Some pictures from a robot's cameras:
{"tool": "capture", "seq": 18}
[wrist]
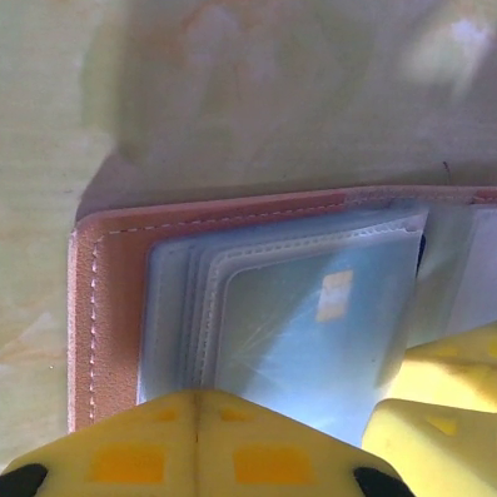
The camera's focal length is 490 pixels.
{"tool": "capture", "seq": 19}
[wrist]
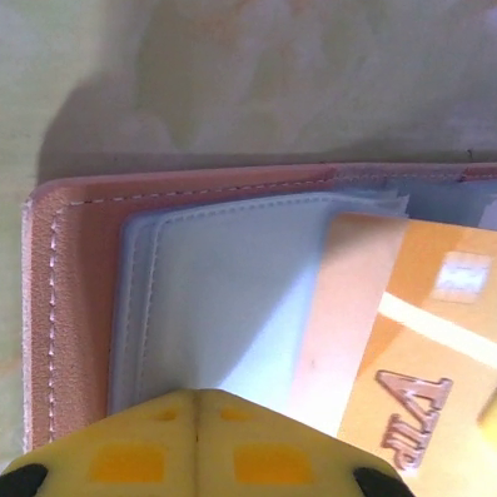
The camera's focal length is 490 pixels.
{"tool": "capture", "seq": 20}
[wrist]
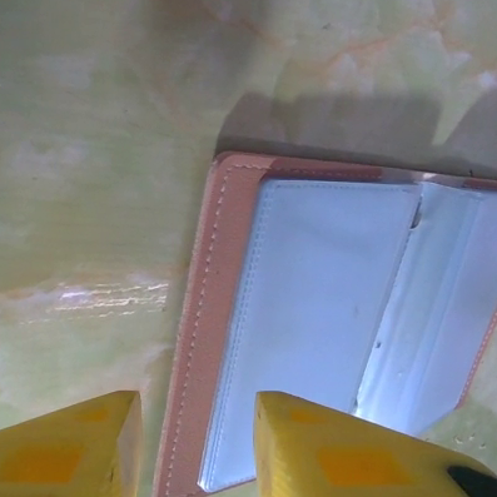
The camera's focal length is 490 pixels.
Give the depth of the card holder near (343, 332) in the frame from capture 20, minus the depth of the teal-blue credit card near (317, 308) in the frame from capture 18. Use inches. 2.0 in
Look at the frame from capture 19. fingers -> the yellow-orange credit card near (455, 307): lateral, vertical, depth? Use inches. right: 2.0 in; up: 0.5 in; forward: 0.4 in
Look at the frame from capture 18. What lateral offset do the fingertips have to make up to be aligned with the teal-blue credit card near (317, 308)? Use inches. right: 0.9 in
